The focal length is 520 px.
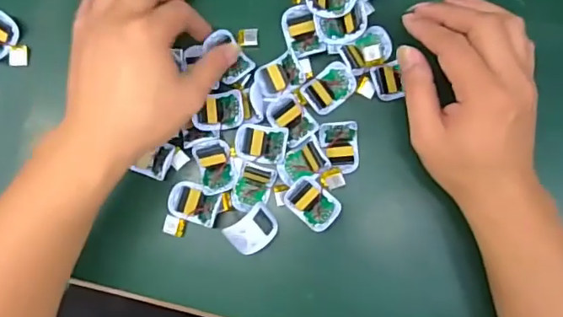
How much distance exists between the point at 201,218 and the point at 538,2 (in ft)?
1.37

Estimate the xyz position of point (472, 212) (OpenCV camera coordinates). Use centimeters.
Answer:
(13.5, 3.8, 36.8)

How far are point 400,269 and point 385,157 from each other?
0.341ft

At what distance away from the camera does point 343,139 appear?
1.378 feet

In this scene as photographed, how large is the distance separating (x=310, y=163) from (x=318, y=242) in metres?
0.12

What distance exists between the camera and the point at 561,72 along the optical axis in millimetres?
521

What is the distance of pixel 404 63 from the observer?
376mm

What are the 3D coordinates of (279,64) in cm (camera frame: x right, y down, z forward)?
(-0.2, -7.8, 43.3)

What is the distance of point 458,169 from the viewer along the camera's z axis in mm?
355

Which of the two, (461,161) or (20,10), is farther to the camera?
(20,10)

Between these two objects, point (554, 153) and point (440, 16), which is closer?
point (440, 16)

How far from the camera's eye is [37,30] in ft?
1.50

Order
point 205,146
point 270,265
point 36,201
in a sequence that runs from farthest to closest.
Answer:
point 270,265
point 205,146
point 36,201

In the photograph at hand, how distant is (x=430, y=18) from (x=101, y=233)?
12.55 inches

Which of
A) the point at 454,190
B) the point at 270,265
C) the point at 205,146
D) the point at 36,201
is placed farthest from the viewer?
the point at 270,265

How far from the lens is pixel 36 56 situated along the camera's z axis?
45.6cm

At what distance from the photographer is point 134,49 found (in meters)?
0.34

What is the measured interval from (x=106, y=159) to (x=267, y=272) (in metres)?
0.23

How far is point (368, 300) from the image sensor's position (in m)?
0.49

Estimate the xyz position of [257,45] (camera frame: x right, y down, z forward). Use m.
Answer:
(-0.020, -0.095, 0.437)

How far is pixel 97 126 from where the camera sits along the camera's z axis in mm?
331

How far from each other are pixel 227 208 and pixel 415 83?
0.17 m

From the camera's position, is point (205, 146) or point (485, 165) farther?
point (205, 146)
